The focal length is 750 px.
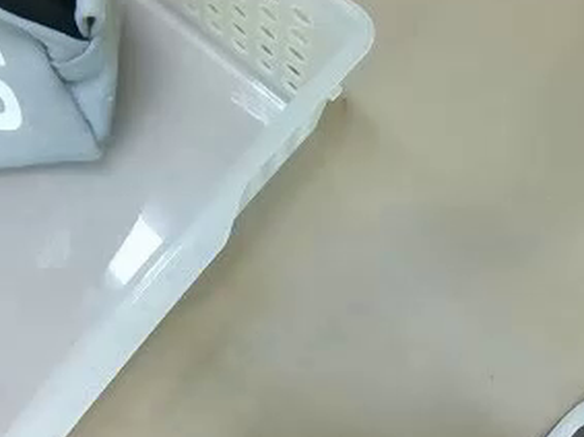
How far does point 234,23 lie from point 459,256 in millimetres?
112

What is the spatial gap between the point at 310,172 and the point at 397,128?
35mm

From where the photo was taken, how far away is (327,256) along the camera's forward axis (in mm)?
257

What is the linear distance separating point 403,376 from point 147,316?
0.103 meters

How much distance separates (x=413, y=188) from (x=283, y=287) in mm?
58

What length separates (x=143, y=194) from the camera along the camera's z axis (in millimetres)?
261

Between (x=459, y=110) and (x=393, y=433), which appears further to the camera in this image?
(x=459, y=110)

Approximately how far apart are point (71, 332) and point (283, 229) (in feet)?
0.273

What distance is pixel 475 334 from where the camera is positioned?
252 mm

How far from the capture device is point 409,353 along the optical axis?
0.251 m

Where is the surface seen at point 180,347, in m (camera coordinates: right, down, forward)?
(-0.039, 0.044, 0.251)

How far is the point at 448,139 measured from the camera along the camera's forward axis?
0.266 m

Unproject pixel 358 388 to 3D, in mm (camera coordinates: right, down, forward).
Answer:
(22, 58, 248)

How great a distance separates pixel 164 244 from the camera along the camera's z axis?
258 millimetres

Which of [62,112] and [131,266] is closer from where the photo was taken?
[62,112]

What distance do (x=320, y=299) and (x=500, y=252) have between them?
0.066 meters

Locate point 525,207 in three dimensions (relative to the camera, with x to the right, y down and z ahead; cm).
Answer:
(8.4, -0.5, 26.1)

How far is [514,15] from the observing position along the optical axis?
27.6 cm

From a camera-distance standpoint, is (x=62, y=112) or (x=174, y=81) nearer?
(x=62, y=112)

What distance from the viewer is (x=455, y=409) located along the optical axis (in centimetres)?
24.7

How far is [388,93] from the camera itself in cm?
27.0
